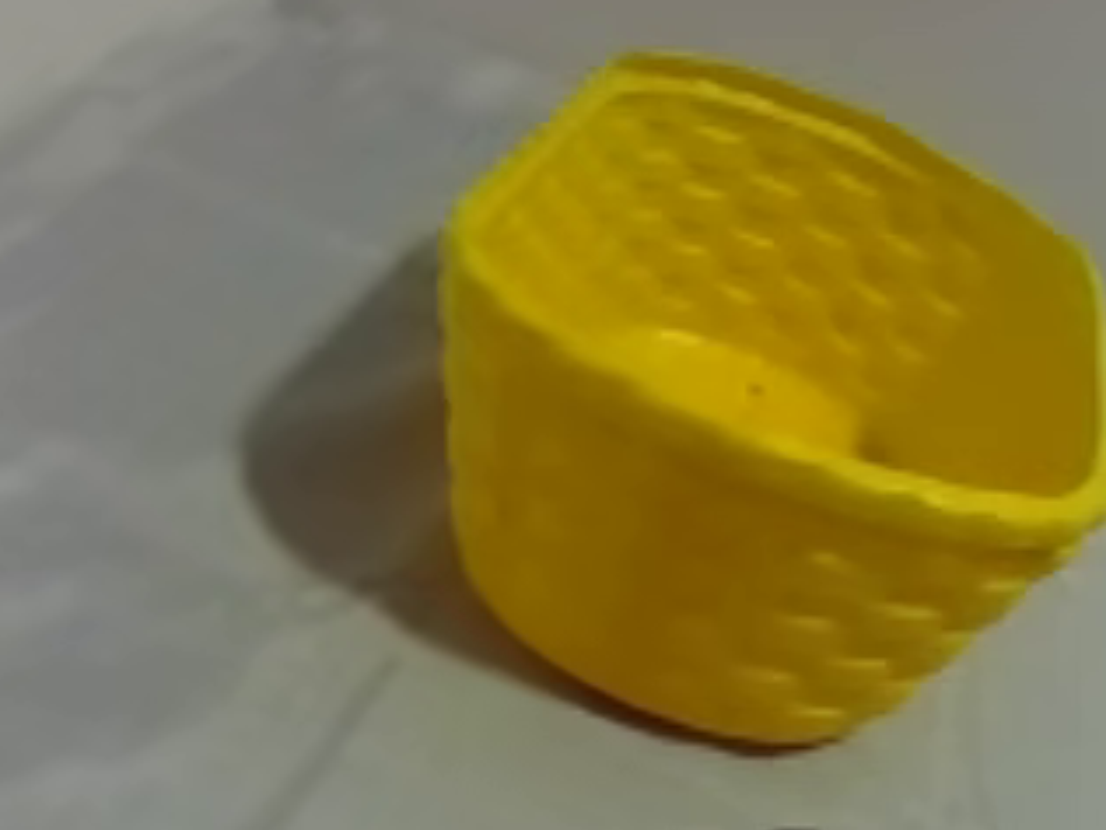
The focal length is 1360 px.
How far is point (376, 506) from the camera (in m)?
0.428
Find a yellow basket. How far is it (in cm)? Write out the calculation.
Position in the image: (687, 523)
Endpoints: (450, 236), (1034, 576)
Apparent span = sqrt((1034 - 450)^2 + (576 - 236)^2) = 676 px
Actual span ≈ 17.9 cm
Depth = focal length * actual span / apparent span = 1360 * 17.9 / 676 = 36.0 cm
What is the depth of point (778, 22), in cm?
64.7
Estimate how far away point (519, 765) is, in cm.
36.7
